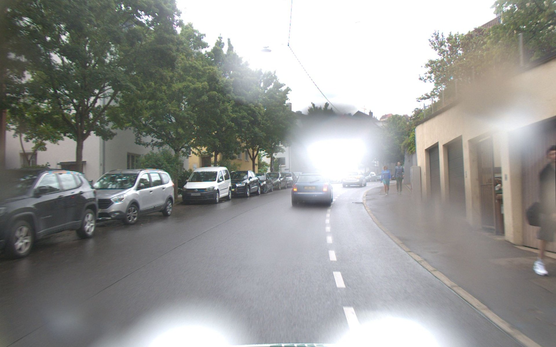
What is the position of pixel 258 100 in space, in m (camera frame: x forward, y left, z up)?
(33.72, 1.74, 4.84)

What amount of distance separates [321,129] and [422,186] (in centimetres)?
4452

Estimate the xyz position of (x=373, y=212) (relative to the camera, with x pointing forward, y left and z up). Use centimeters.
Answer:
(1720, -336, -148)

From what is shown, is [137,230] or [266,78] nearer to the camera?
[137,230]

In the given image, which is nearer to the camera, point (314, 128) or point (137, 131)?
point (137, 131)

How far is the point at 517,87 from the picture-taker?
9.32m

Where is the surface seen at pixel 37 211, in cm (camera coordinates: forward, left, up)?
(905, 474, -76)

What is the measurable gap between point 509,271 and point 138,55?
1353cm

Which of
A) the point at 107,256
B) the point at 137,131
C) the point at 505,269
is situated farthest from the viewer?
the point at 137,131

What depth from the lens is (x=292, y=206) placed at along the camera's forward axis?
19921mm

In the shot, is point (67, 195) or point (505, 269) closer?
point (505, 269)

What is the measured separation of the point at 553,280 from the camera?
21.1 feet

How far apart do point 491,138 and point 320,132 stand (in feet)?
169

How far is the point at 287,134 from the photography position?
41520 mm

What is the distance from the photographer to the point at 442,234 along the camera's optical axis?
1124cm

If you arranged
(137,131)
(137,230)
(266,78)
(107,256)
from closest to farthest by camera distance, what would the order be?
(107,256) < (137,230) < (137,131) < (266,78)

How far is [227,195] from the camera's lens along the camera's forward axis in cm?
2614

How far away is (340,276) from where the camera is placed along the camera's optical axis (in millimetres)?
7055

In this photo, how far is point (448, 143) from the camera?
15.5 m

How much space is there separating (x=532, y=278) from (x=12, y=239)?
27.9 feet

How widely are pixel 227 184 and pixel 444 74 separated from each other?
2427 centimetres

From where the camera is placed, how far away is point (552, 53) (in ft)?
25.9

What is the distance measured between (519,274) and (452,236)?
390 centimetres
